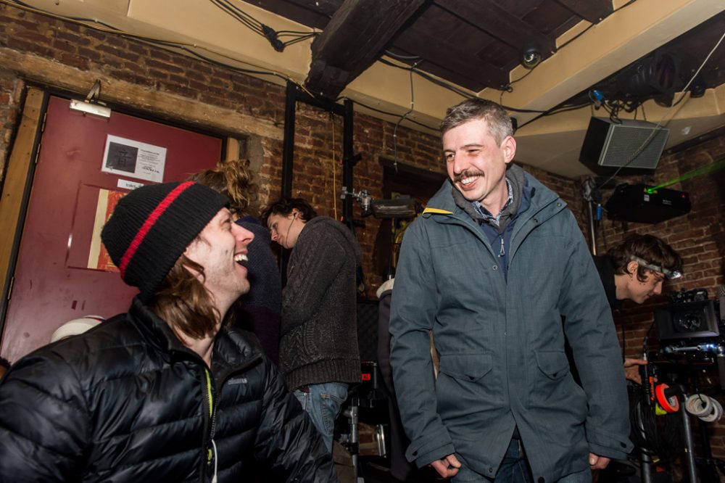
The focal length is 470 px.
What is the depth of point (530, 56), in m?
4.53
